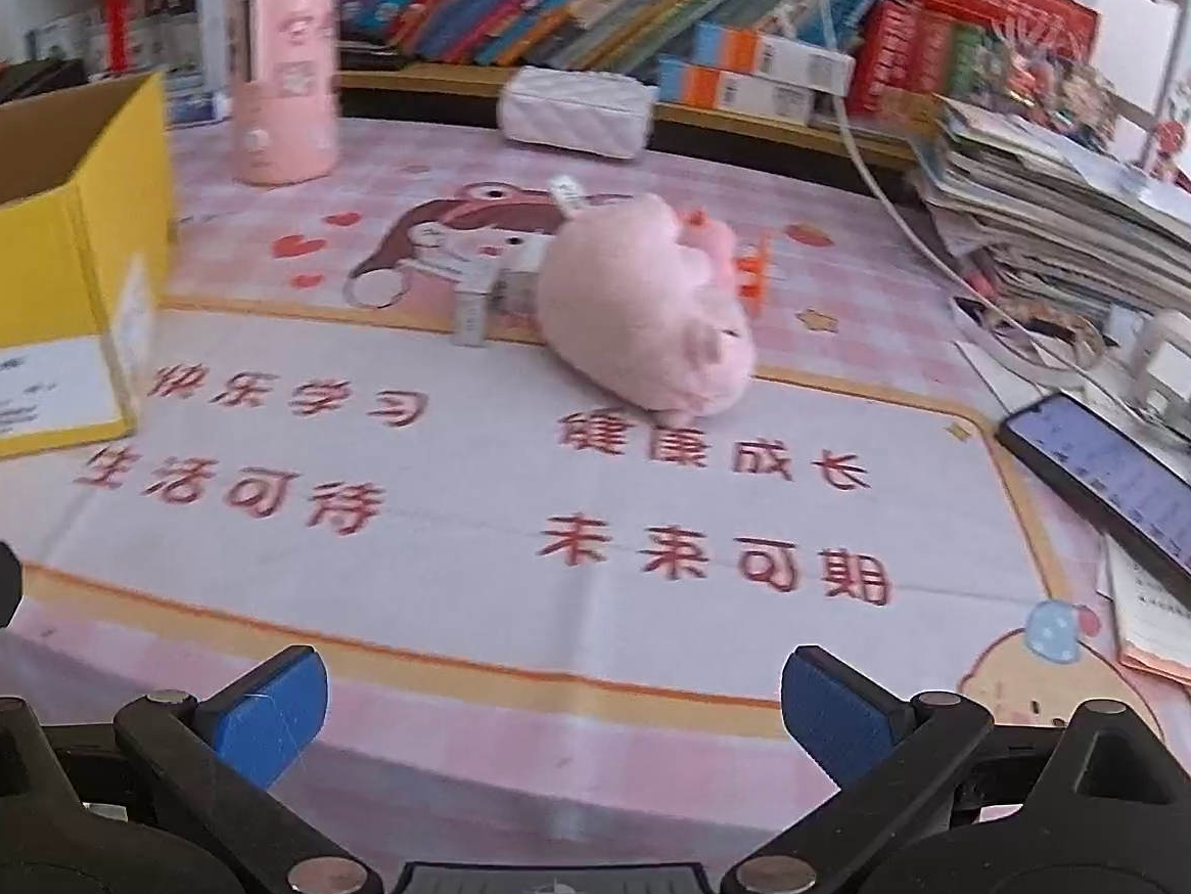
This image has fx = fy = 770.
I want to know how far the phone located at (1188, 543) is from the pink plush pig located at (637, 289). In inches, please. 11.5 in.
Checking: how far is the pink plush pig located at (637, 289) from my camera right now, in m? 0.304 m.
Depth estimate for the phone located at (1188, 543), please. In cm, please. 27.0 cm.
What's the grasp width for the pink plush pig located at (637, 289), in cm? 8.7 cm.
